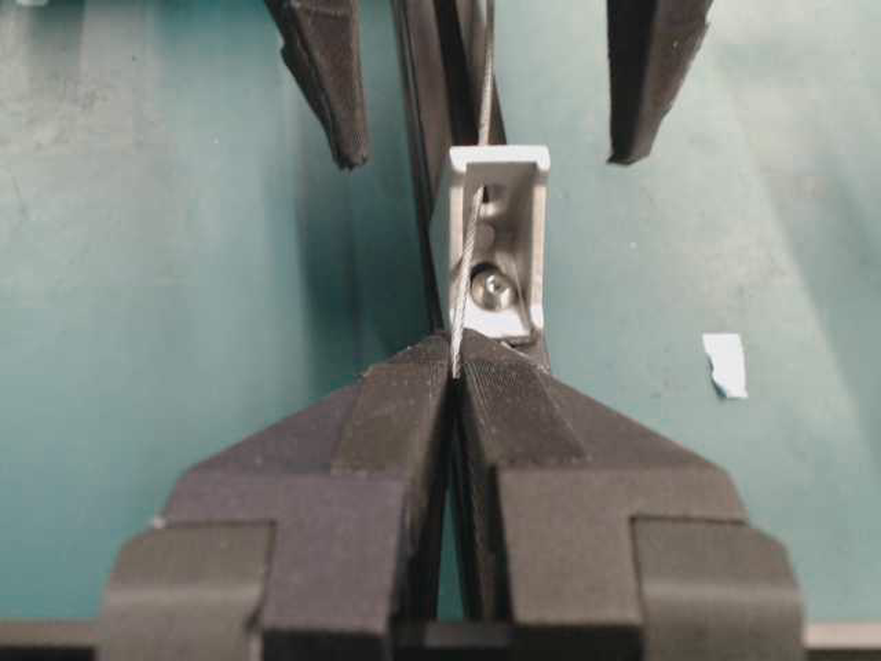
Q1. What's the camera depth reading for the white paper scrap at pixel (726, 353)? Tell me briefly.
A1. 0.221 meters from the camera.

